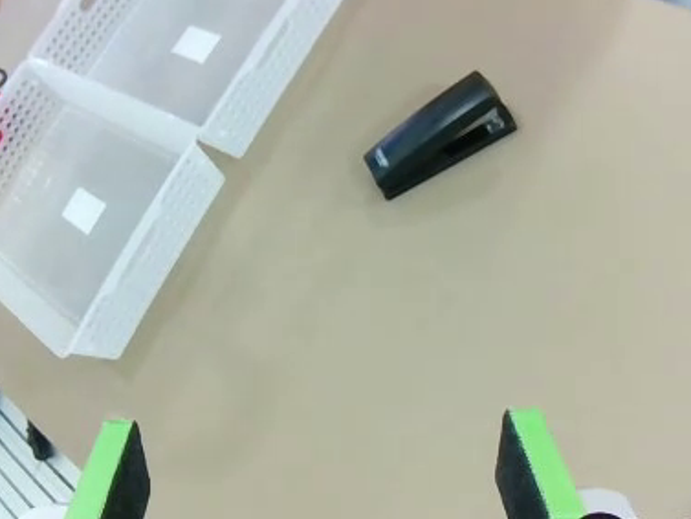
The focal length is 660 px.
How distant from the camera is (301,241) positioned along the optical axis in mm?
545

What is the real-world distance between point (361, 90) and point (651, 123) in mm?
247

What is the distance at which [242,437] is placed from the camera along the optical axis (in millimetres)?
506

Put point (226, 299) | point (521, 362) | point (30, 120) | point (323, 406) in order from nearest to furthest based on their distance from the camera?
point (521, 362)
point (323, 406)
point (226, 299)
point (30, 120)

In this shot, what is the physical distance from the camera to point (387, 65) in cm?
56.8

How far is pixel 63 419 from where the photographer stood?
0.570 meters

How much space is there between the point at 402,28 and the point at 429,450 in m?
0.364

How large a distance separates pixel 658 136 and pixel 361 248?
249 millimetres

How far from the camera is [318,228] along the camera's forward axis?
0.542 m

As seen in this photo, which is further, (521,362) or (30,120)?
(30,120)

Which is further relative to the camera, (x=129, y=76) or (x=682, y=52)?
(x=129, y=76)

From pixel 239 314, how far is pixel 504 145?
25.4 cm

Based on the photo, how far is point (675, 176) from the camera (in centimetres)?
45.3

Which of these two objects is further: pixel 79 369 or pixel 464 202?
pixel 79 369

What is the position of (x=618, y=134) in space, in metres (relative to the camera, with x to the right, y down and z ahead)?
(0.211, -0.094, 0.478)

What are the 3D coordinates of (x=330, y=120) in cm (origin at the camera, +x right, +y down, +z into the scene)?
(-1.2, -12.1, 57.2)

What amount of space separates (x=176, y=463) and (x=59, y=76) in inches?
15.61

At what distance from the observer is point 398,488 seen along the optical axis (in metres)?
0.455

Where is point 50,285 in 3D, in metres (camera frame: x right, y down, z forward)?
(-0.296, 0.027, 0.625)

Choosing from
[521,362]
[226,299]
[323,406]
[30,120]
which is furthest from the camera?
[30,120]

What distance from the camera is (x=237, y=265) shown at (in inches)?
21.94

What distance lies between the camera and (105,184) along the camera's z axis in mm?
639

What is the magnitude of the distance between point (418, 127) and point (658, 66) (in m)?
0.207
